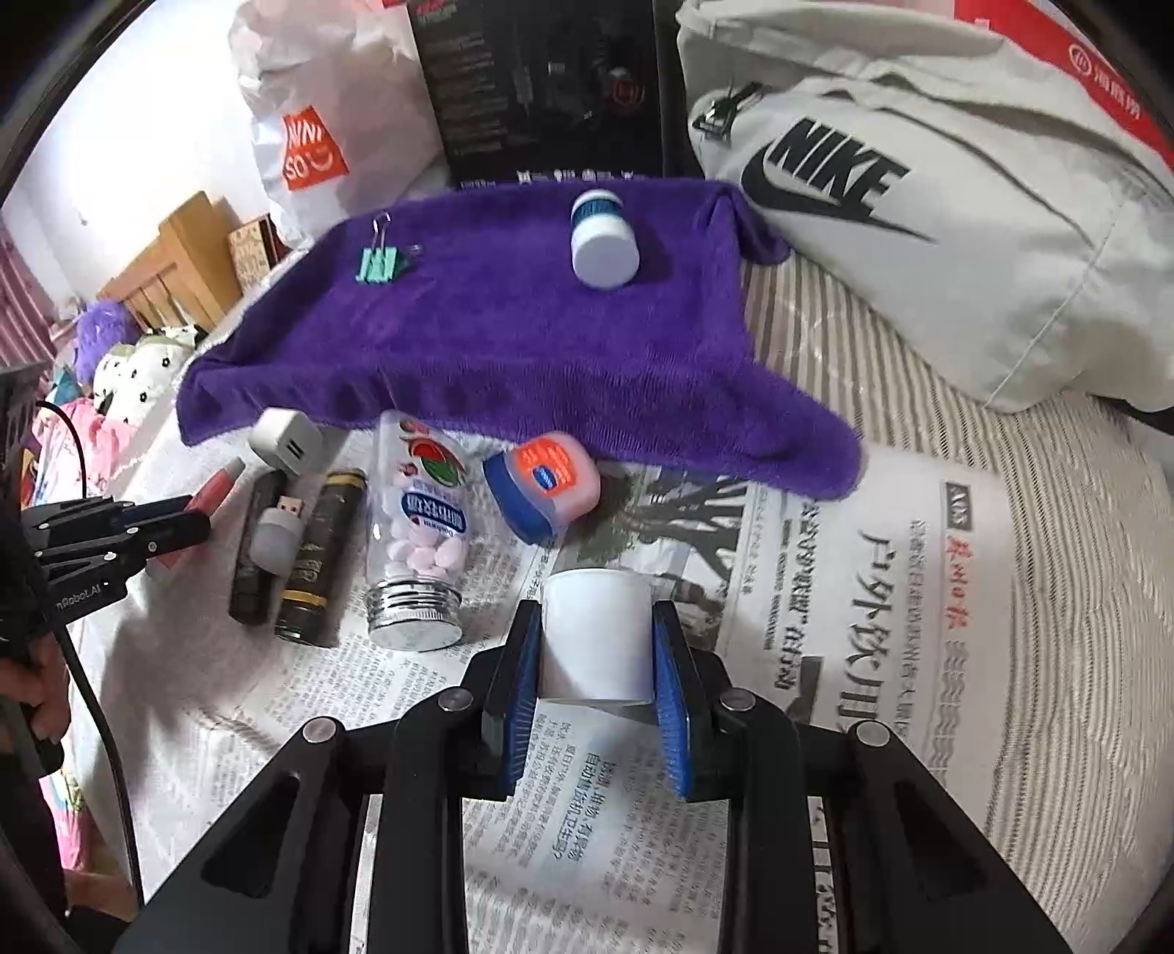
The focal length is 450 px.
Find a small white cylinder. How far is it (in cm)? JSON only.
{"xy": [596, 614], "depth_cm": 10.0}
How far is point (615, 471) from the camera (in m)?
0.172
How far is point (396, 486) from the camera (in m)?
0.138
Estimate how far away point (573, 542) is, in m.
0.160
